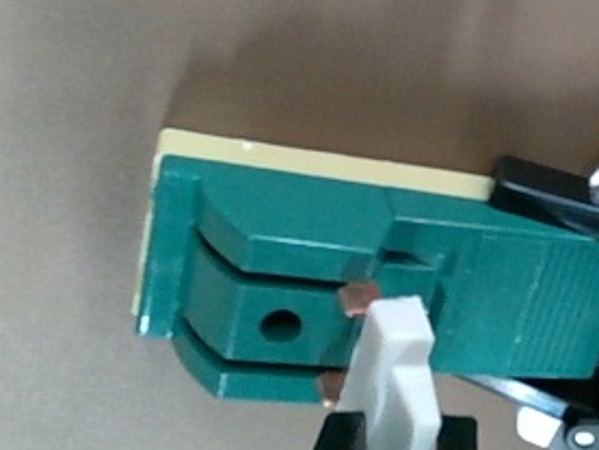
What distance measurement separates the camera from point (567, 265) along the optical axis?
0.20m

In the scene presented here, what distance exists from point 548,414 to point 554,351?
22 mm

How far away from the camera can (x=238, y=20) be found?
0.20m

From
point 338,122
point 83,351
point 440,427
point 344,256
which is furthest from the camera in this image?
point 83,351

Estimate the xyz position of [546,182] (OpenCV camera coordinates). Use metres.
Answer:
(0.062, -0.010, 0.205)

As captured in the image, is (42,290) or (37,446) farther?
(37,446)

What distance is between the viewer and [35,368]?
0.24m

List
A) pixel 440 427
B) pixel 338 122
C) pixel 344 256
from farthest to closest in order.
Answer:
pixel 338 122 > pixel 344 256 > pixel 440 427

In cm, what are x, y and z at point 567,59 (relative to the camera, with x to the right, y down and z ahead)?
(6.9, -4.3, 20.7)

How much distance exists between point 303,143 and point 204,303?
0.05m

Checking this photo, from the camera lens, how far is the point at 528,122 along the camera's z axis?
0.21m

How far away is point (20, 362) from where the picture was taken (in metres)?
0.24

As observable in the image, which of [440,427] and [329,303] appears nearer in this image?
[440,427]

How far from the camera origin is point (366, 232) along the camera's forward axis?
0.597 feet

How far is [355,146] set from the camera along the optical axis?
21.5cm

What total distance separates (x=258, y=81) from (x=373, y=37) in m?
0.03

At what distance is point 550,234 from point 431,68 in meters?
0.05

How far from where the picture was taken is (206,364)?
0.19 m

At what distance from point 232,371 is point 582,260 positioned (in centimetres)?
8.7

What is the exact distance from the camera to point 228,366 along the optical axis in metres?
0.19

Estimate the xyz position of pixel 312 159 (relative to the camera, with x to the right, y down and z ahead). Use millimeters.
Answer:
(4, -16, 208)

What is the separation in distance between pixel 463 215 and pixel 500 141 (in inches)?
1.25

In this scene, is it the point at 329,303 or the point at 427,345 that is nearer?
the point at 427,345
